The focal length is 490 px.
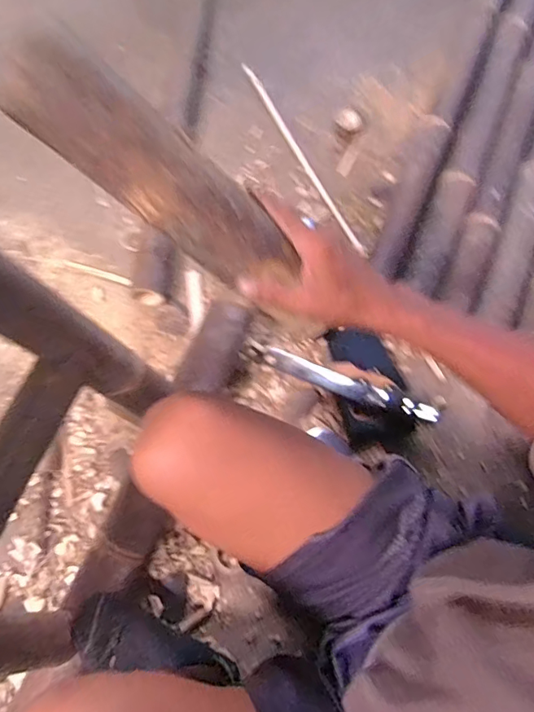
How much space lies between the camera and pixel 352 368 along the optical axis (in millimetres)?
846

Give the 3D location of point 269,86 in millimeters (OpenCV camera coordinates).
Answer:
(7, -631, 1147)

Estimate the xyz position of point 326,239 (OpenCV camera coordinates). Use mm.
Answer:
(52, -104, 434)

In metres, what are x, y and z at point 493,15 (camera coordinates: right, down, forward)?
(0.515, -0.774, 1.110)

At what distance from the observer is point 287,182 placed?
104.2 cm

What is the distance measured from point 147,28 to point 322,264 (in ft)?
3.727

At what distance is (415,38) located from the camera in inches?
45.01

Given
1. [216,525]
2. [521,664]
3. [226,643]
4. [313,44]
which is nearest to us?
[521,664]

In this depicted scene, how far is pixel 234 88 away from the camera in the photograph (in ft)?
3.727

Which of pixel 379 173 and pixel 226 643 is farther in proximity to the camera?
pixel 379 173

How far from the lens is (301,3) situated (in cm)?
124.4

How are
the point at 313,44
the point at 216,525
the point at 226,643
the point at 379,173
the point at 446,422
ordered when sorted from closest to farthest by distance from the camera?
the point at 216,525, the point at 226,643, the point at 446,422, the point at 379,173, the point at 313,44

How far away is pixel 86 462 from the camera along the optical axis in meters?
0.809

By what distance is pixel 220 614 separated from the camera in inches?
28.36

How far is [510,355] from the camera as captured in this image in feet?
1.329

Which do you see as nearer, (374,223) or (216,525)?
(216,525)

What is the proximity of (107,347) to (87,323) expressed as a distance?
0.113 feet

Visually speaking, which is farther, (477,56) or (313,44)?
(313,44)

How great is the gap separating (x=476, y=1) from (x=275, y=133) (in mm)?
561

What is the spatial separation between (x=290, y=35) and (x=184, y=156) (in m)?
1.050

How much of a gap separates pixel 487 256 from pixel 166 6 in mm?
1024

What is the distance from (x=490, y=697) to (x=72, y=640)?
571 mm

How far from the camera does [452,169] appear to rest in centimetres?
96.2
